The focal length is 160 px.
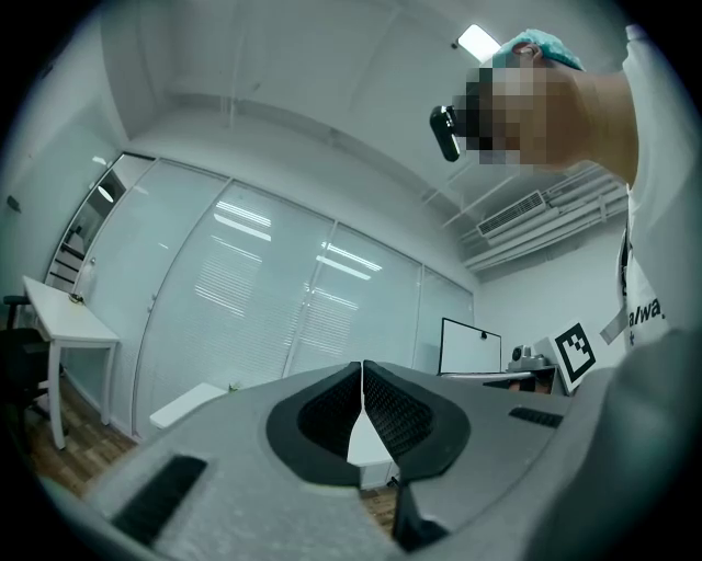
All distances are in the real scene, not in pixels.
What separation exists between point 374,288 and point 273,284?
91.0 centimetres

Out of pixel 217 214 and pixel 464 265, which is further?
pixel 464 265

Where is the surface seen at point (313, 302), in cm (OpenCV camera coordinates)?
(-33.2, 18.8, 130.7)

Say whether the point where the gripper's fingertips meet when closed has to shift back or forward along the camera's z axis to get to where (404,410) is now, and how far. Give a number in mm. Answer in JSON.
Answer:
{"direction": "back", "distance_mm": 41}

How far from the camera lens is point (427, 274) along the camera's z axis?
1.970 metres

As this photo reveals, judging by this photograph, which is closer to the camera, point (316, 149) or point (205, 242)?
point (205, 242)

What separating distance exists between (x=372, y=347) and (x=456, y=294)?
61.15 inches

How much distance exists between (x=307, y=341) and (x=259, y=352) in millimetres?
363

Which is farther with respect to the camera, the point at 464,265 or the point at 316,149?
the point at 464,265

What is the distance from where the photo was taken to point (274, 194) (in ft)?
4.564

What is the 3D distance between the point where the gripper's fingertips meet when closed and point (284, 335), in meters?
1.214

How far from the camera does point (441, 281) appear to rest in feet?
6.775

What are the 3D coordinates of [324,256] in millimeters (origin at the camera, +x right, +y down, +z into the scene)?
(-271, -206, 1464)

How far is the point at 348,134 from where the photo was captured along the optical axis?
1.611 meters

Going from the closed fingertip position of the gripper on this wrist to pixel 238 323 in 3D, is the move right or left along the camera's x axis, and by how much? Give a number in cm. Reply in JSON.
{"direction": "left", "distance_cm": 83.4}

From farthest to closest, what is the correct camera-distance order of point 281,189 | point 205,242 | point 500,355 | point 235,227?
point 500,355
point 281,189
point 235,227
point 205,242

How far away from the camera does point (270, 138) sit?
1.553 metres

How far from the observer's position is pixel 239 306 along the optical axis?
105.8cm

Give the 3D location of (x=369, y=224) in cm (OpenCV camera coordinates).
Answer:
(16.3, -61.9, 177.4)

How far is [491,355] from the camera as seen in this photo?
1.614 metres

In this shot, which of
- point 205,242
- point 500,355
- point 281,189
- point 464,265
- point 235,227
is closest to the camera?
point 205,242

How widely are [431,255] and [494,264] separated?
107.2cm

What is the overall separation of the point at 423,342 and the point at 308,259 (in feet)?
4.793

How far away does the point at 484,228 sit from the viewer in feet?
6.061

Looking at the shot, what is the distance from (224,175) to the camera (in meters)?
1.209

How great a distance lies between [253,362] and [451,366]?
1690 millimetres

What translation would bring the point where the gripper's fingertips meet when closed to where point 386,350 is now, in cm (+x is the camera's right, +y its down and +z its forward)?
(29.3, 60.3, 134.7)
